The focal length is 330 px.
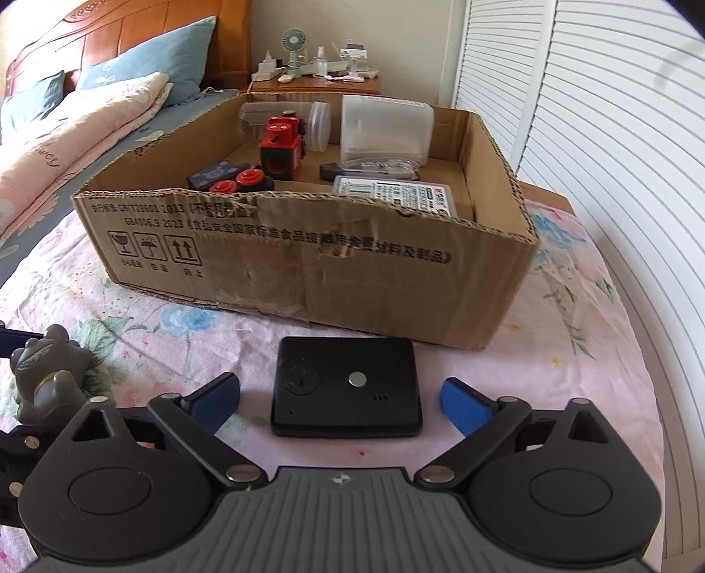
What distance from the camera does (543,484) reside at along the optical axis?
4.7cm

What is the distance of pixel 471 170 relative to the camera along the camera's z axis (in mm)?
259

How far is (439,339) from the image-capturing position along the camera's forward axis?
0.527 ft

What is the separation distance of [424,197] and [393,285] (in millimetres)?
107

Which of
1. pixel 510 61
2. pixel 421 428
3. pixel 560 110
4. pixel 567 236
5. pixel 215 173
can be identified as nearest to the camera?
pixel 421 428

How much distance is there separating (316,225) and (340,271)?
0.025m

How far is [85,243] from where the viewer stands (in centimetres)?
23.1

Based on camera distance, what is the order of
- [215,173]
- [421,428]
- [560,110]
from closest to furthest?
[421,428] < [215,173] < [560,110]

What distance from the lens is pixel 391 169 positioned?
25.7 centimetres

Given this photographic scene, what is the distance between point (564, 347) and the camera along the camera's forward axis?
16.7 cm

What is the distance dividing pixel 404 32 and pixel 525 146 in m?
0.883

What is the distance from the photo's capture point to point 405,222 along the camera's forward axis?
11.7cm

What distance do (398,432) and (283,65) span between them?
139.3 centimetres

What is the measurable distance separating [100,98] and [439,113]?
3.567ft

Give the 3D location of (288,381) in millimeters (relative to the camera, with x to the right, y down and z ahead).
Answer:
(-25, 36, 145)

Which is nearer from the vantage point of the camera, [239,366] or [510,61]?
[239,366]

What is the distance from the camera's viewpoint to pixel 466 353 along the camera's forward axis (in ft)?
0.548

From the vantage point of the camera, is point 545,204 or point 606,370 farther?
point 545,204

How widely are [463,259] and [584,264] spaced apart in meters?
0.190

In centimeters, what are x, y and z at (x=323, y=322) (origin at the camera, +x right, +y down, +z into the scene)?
(-1.0, 1.1, 17.0)

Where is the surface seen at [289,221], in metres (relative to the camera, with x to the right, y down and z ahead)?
(-0.021, -0.032, 0.127)

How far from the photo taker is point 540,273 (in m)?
0.214

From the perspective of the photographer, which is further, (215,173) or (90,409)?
(215,173)
